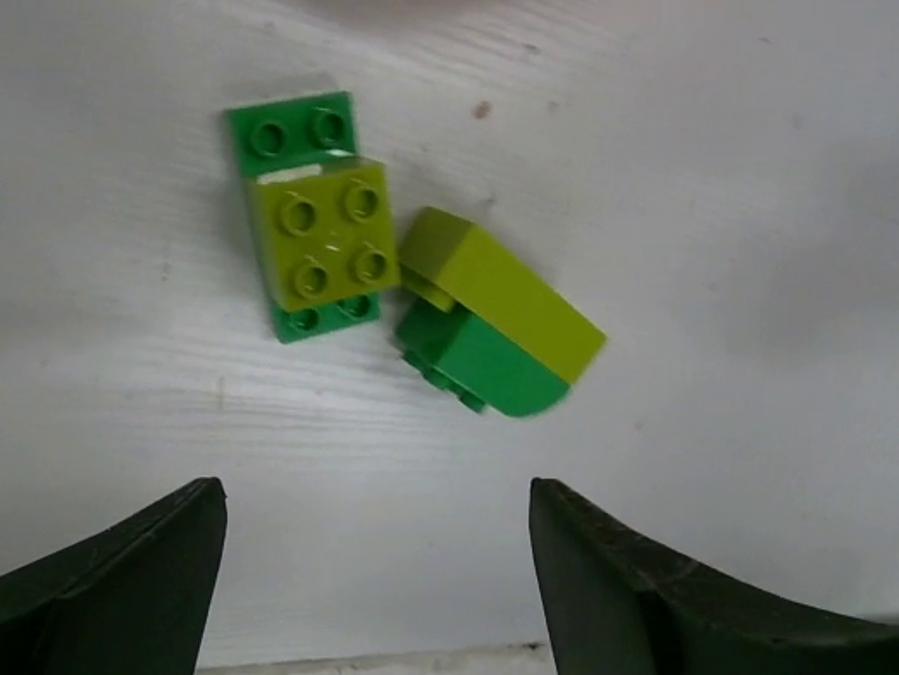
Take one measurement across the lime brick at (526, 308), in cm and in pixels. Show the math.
Actual span ≈ 7.0 cm
Opposite edges: (405, 236), (599, 352)
Apparent span = sqrt((599 - 405)^2 + (352 - 236)^2) = 226 px
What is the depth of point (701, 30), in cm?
21.4
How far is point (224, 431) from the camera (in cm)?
21.1
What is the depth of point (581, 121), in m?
0.21
